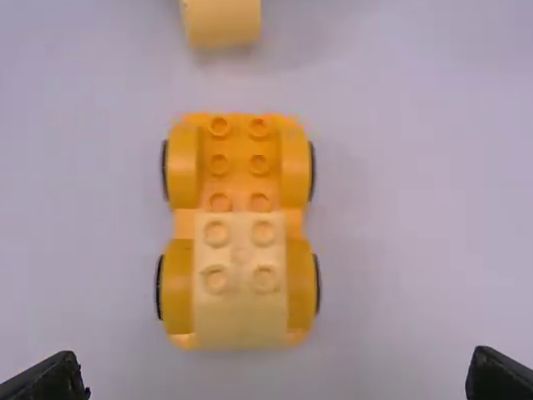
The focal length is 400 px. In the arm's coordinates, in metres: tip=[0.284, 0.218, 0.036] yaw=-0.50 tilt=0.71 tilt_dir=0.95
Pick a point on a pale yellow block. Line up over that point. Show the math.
Pale yellow block: at (240, 283)
Going straight down, the gripper lands at: (258, 352)
Offset right in the image: about -0.008 m
Offset up in the image: about 0.025 m
Image right, in the arm's axes = (cos(yaw), sin(yaw)) = (cos(-0.50), sin(-0.50)) = (0.878, -0.479)
Image up, in the arm's axes = (-sin(yaw), cos(yaw)) = (0.479, 0.878)
Move = offset right * image right + offset up * image up = -0.008 * (0.878, -0.479) + 0.025 * (0.479, 0.878) = (0.005, 0.026) m
New position = tip + move = (0.284, 0.218) + (0.005, 0.026) = (0.289, 0.244) m
Distance to move = sqrt(0.005^2 + 0.026^2) = 0.026 m
Lined up before the move (within 0.02 m)? 0.026 >= 0.02, so no
